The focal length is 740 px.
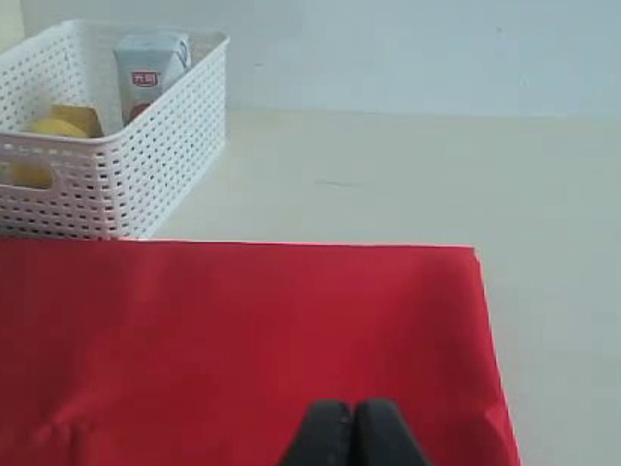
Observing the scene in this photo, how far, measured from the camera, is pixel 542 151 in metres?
0.610

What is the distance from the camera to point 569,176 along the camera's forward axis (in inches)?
22.52

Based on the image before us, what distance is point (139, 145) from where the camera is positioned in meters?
0.466

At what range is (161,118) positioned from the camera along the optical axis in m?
0.490

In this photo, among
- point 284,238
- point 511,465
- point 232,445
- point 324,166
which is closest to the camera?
point 511,465

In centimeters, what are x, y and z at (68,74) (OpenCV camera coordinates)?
(-19.9, -13.0, 62.7)

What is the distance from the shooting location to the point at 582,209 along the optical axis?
52.8 cm

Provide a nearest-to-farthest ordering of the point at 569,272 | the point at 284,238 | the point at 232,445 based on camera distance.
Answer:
the point at 232,445 → the point at 569,272 → the point at 284,238

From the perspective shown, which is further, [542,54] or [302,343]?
[542,54]

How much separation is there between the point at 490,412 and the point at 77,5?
20.40 inches

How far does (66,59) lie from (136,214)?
21.0 cm

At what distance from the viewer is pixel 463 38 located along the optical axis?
2.077 ft

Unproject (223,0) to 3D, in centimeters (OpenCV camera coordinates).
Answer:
(-7.4, -19.8, 64.4)

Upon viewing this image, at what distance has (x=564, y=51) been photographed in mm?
628

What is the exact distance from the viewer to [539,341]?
408 millimetres

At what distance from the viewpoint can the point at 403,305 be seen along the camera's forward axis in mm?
415

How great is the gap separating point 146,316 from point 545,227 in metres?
0.275

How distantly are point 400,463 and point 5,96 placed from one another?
1.760 feet

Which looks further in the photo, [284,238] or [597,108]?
[597,108]

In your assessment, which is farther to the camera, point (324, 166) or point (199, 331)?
point (324, 166)

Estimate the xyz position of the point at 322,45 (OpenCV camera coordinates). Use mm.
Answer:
(11, -164, 654)

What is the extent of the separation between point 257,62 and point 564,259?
0.334 meters

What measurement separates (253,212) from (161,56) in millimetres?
123
